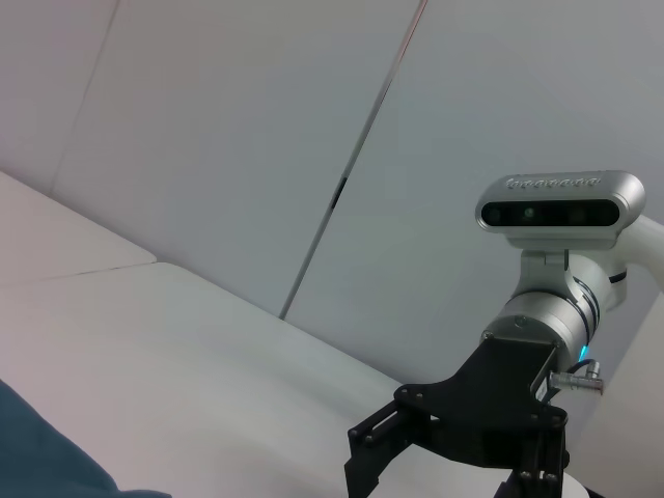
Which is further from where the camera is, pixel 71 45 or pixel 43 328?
pixel 71 45

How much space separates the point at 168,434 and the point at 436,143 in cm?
48.2

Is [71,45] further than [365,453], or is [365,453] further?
[71,45]

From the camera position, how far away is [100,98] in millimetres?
883

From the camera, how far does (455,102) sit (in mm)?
766

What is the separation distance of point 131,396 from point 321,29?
519 mm

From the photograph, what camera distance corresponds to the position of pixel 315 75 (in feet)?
2.64

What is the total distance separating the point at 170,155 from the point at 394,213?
1.042 feet

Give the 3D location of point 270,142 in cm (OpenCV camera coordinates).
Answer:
(-7.2, -14.5, 82.9)

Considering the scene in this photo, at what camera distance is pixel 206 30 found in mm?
834

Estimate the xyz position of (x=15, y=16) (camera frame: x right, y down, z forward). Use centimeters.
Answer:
(-43.7, -33.5, 89.8)

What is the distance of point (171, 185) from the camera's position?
870mm

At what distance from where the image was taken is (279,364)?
0.68 metres

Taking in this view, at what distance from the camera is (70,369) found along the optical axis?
0.49 m

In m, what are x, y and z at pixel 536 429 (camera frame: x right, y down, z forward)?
(0.099, 0.082, 0.298)

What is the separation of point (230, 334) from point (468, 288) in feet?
0.97

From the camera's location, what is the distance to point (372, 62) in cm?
78.8

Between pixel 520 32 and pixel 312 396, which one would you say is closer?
pixel 312 396

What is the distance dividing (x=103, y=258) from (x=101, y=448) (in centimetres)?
38.7

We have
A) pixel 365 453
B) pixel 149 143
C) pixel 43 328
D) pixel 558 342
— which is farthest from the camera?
pixel 149 143

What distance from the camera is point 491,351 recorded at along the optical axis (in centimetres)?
37.6

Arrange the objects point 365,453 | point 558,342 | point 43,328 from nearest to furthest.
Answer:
point 365,453 < point 558,342 < point 43,328

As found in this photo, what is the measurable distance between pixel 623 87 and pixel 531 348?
47.2 centimetres
